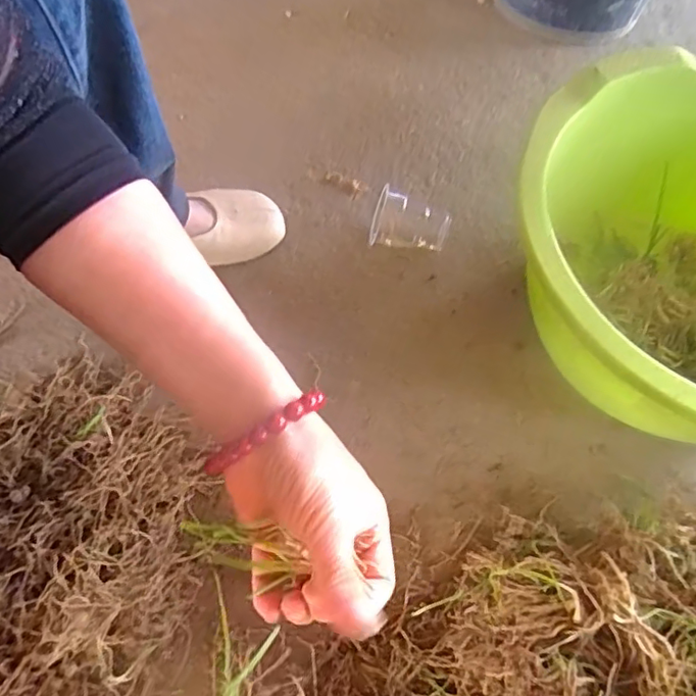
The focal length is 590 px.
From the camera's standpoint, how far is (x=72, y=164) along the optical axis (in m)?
0.301

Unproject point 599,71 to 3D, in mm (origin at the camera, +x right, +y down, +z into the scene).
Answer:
(225, -247, 505)

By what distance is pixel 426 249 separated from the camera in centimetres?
64.9

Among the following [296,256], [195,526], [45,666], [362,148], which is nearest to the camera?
[45,666]

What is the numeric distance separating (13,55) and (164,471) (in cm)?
32.9

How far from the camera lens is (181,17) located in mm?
802

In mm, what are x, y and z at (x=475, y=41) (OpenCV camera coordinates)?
(184, -441, 816)

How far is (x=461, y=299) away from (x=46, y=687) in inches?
18.79

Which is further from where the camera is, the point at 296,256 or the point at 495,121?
the point at 495,121

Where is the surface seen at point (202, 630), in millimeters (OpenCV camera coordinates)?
(-109, 213, 471)

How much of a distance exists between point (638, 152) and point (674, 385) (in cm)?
32.6

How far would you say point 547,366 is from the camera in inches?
22.73

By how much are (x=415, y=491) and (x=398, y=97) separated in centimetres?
52.4

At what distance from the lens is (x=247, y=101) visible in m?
0.736

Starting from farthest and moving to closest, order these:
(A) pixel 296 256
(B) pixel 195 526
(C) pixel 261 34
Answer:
(C) pixel 261 34, (A) pixel 296 256, (B) pixel 195 526

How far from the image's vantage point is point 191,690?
45.4 cm

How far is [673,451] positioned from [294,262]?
0.419 metres

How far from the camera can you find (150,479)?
0.492 meters

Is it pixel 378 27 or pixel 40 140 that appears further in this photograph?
pixel 378 27

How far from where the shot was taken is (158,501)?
484 millimetres

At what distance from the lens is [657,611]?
1.343ft

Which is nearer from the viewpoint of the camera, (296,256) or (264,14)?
(296,256)

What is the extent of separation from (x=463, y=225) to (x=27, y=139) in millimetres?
477
